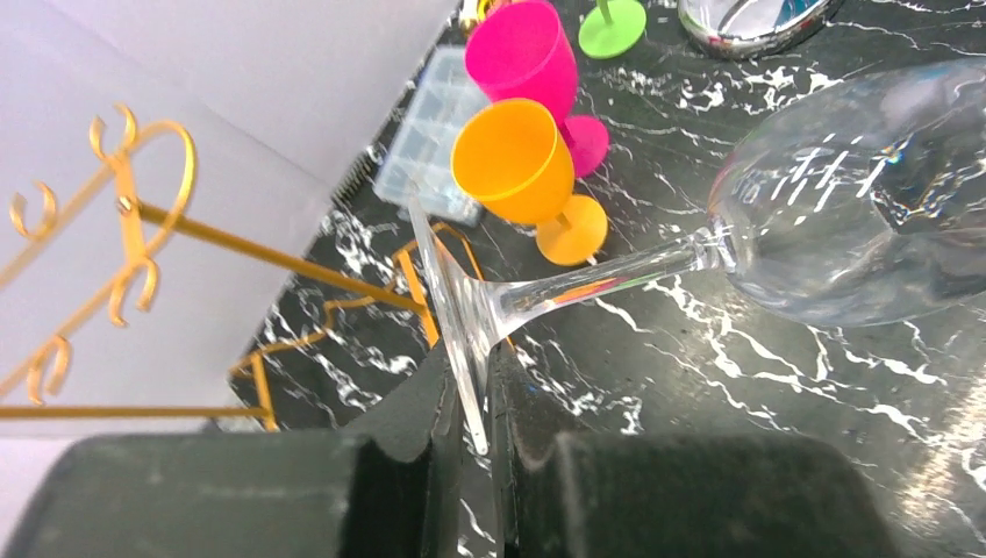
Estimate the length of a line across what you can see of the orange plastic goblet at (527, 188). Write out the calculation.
Physical size ≈ 7.3 cm
Edge pixels: (488, 210), (573, 163)
Size in the image = √((573 − 488)² + (210 − 163)²) = 97 px
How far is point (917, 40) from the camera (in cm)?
41.0
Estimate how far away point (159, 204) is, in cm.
53.4
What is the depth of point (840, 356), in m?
0.377
